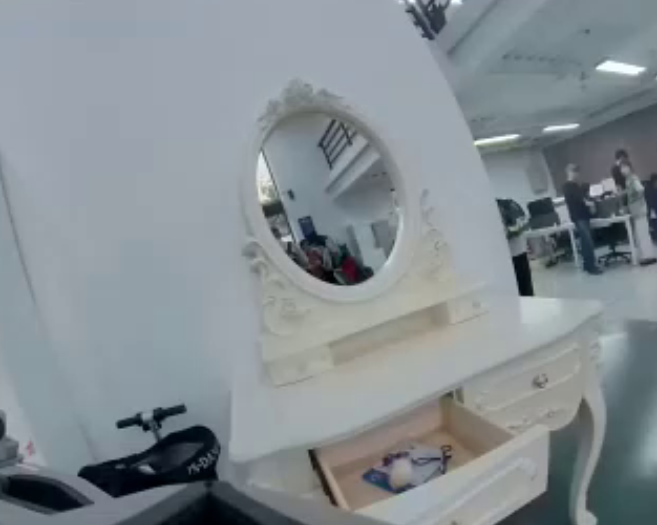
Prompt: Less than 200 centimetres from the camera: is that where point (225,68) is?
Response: yep

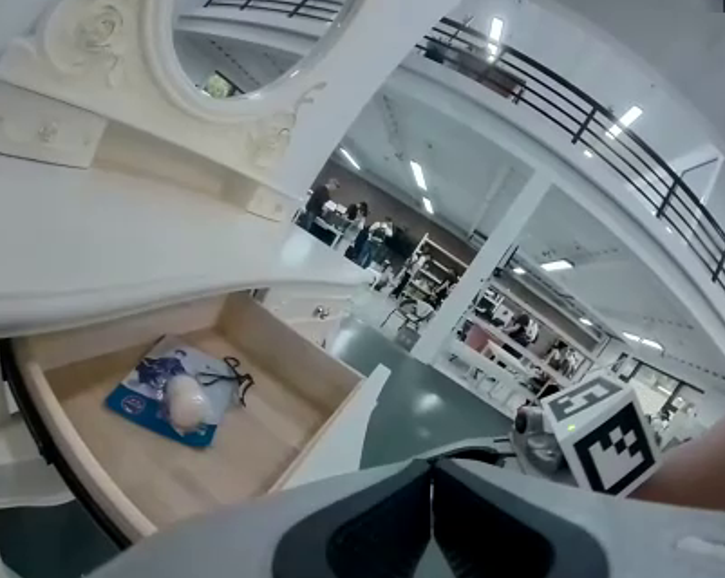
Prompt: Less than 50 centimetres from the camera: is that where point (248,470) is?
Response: yep

